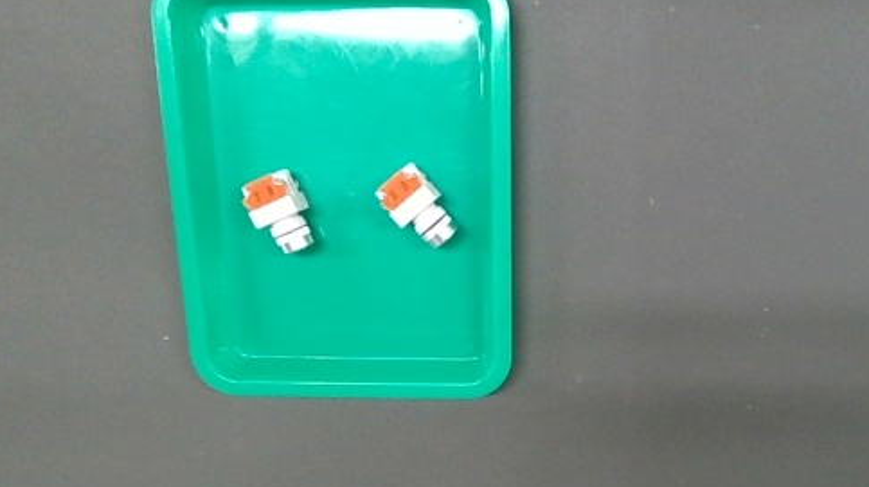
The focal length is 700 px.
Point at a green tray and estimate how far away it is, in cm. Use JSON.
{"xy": [337, 74], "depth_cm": 54.1}
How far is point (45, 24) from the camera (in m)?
0.537
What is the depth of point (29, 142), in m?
0.559
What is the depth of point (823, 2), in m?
0.521
